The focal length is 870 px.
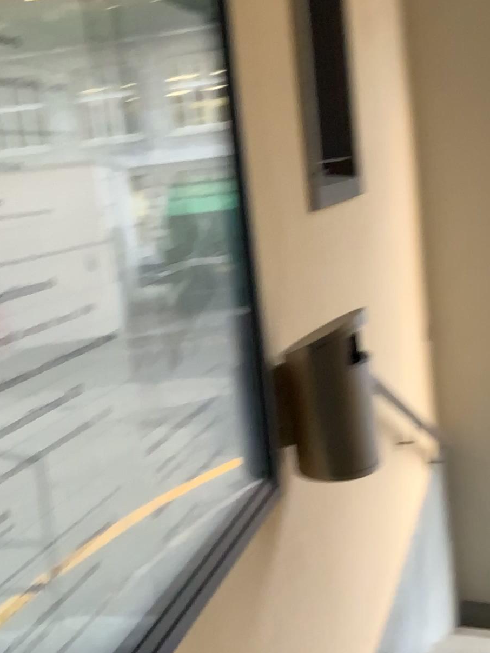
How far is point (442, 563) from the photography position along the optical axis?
3.62 meters

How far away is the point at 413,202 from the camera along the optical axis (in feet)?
13.2

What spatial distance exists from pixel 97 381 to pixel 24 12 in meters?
0.42

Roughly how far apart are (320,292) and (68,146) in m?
1.70

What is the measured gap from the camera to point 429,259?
407cm

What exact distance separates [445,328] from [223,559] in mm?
2905

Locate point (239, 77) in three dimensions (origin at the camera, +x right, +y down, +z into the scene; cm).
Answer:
(-1, -52, 177)

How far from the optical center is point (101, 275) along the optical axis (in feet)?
3.43

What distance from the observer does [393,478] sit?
286 centimetres

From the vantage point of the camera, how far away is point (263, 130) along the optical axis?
1958mm

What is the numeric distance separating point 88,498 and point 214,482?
43 cm

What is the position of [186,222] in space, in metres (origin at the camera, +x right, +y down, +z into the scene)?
(-0.09, -0.16, 1.32)

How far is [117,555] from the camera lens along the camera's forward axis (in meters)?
1.07

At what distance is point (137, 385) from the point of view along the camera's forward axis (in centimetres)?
115

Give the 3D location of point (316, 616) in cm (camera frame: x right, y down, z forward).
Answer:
(16, 67, 206)

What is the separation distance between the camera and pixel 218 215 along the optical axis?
1474 millimetres
